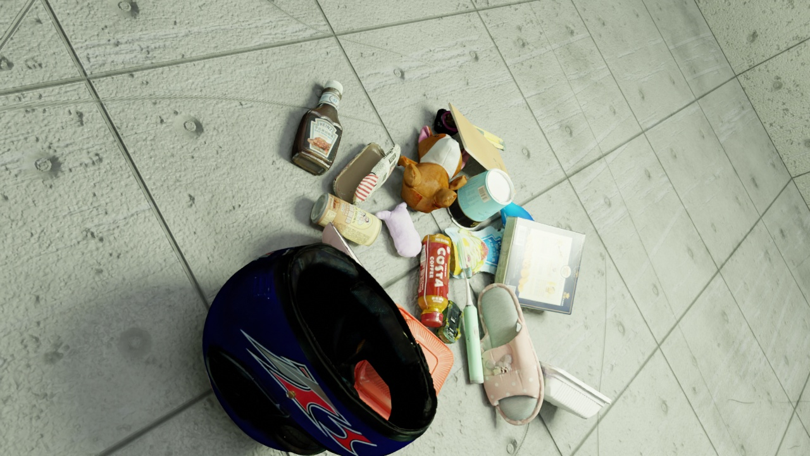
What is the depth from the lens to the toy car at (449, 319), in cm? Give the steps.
Edges: (457, 305), (444, 343)
Real span across the view ≈ 7.6 cm
Span in the image = sqrt((457 - 444)^2 + (343 - 305)^2) = 40 px
Focal length ≈ 580 px
Distance = focal length * real span / span in the image = 580 * 7.6 / 40 = 110.2 cm
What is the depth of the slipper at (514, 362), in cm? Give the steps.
Edges: (507, 285), (516, 425)
Real span across the view ≈ 27.0 cm
Span in the image = sqrt((516 - 507)^2 + (425 - 285)^2) = 140 px
Distance = focal length * real span / span in the image = 580 * 27.0 / 140 = 111.9 cm
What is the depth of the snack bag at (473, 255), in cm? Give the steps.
Edges: (444, 231), (503, 231)
Real span across the view ≈ 12.4 cm
Span in the image = 503 - 444 = 59 px
Distance = focal length * real span / span in the image = 580 * 12.4 / 59 = 121.9 cm
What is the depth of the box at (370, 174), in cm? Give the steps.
Edges: (342, 199), (397, 144)
Real span across the view ≈ 14.5 cm
Span in the image = sqrt((397 - 342)^2 + (199 - 144)^2) = 78 px
Distance = focal length * real span / span in the image = 580 * 14.5 / 78 = 107.8 cm
